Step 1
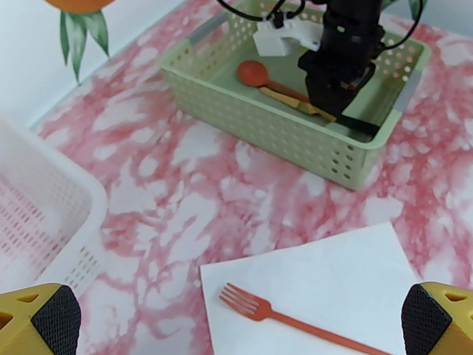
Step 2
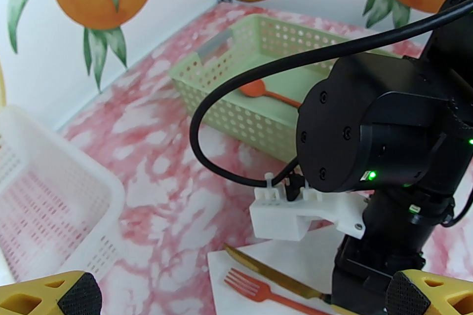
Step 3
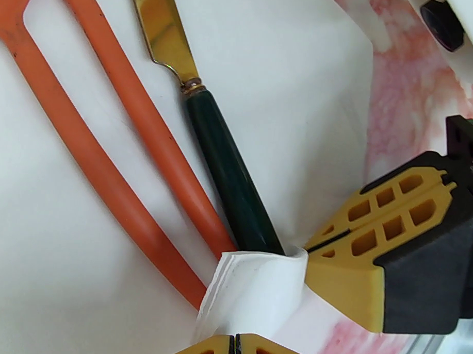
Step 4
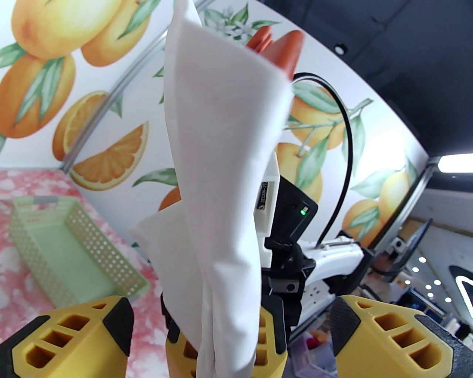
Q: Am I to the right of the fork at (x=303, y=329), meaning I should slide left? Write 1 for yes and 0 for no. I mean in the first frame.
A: 0
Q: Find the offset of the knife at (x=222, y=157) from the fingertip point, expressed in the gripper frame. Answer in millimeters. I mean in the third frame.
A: Right: 3 millimetres, up: 38 millimetres, forward: 38 millimetres
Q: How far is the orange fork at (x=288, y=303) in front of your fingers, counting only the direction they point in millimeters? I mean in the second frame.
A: 124 millimetres
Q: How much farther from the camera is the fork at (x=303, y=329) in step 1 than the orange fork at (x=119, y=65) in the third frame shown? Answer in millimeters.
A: 199 millimetres
